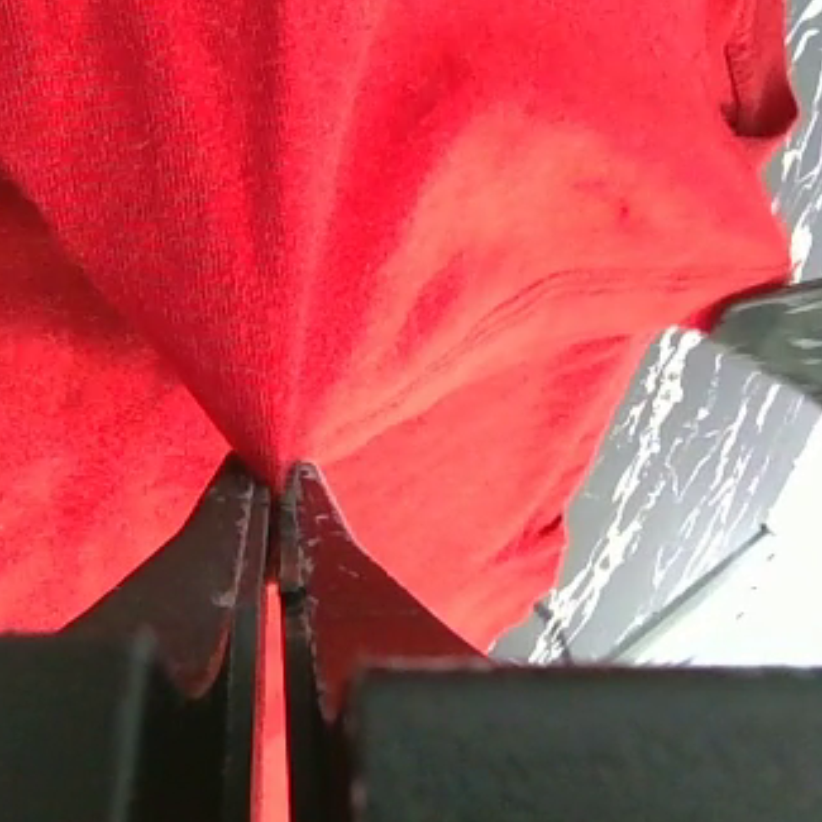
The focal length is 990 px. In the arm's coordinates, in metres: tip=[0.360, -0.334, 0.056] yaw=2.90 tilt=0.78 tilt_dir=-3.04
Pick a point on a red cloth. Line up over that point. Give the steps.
Red cloth: pixel (312, 190)
Going straight down, the gripper lands at: (126, 365)
Error right in the picture ~ 0.019 m
Error up in the picture ~ 0.038 m
Picture right, in the arm's axes = (cos(yaw), sin(yaw)) = (cos(2.90), sin(2.90)) = (-0.971, 0.239)
Picture up, in the arm's axes = (-sin(yaw), cos(yaw)) = (-0.239, -0.971)
Move = error right * picture right + error up * picture up = 0.019 * (-0.971, 0.239) + 0.038 * (-0.239, -0.971) = (-0.028, -0.032) m
New position = tip + move = (0.360, -0.334) + (-0.028, -0.032) = (0.332, -0.366) m
Length of the move = sqrt((-0.028)**2 + (-0.032)**2) = 0.043 m
Already lined up (within 0.02 m)? 0.043 >= 0.02, so no
